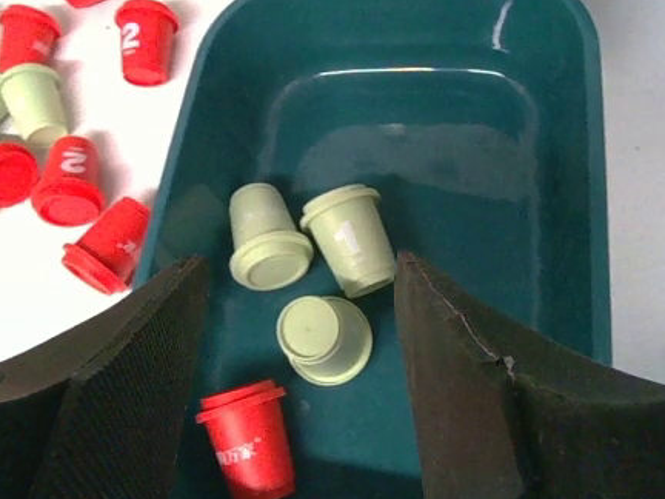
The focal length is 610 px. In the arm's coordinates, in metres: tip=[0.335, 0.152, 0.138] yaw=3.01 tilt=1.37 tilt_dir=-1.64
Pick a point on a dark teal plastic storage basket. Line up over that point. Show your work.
Dark teal plastic storage basket: pixel (430, 80)
Where the gripper would land: (366, 372)
Error right in the picture ~ 0.041 m
Error up in the picture ~ 0.139 m
Picture right, in the arm's axes = (cos(yaw), sin(yaw)) = (cos(3.01), sin(3.01)) = (-0.991, 0.131)
Picture up, in the arm's axes = (-sin(yaw), cos(yaw)) = (-0.131, -0.991)
Move = error right * picture right + error up * picture up = 0.041 * (-0.991, 0.131) + 0.139 * (-0.131, -0.991) = (-0.059, -0.132) m
Goal = tip + move = (0.335, 0.152) + (-0.059, -0.132) = (0.276, 0.020) m
Distance to move = sqrt((-0.059)**2 + (-0.132)**2) = 0.145 m
Already lined up (within 0.02 m)? 0.145 >= 0.02, so no
